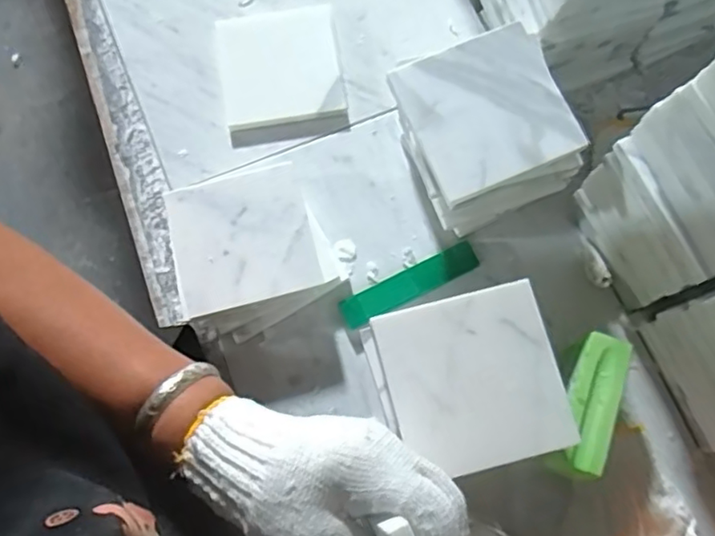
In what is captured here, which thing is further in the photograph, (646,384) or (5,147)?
(5,147)

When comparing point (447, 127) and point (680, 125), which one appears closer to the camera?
point (680, 125)

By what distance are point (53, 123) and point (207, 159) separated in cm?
103.2

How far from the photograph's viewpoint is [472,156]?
0.40 metres

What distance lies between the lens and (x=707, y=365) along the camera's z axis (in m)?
0.41

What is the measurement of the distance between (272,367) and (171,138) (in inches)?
8.65

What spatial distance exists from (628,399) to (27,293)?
41.6cm

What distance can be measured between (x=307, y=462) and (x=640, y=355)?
12.38 inches

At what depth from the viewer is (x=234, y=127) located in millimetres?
528

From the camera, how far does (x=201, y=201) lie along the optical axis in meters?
0.47

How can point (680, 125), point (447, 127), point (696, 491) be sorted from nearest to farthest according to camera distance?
point (680, 125), point (447, 127), point (696, 491)

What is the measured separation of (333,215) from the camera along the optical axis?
1.681 feet

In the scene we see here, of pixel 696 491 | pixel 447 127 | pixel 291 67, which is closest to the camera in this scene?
pixel 447 127

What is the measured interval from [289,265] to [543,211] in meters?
0.21

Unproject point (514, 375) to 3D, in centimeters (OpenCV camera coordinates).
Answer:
(9.3, 6.3, 36.4)

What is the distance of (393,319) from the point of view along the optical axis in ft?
1.23

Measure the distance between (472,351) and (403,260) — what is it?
14.4 cm

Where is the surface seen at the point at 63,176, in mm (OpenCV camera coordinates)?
(-642, -201, 1345)

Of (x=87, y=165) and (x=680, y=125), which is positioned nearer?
(x=680, y=125)

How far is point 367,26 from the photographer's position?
553mm

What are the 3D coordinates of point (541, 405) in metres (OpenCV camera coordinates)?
(0.108, 0.080, 0.360)

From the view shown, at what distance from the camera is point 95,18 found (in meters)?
0.58

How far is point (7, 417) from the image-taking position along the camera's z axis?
23.8 cm
